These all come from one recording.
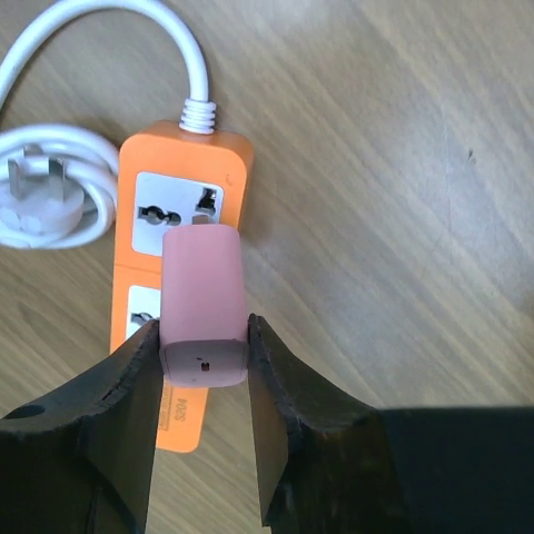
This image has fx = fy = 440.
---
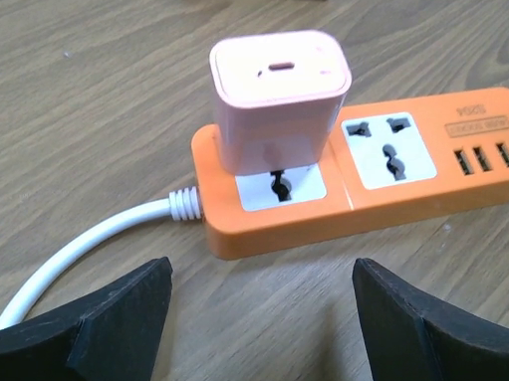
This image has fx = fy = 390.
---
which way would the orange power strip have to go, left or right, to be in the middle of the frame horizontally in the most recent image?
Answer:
left
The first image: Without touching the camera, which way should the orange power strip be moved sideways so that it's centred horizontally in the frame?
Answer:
right
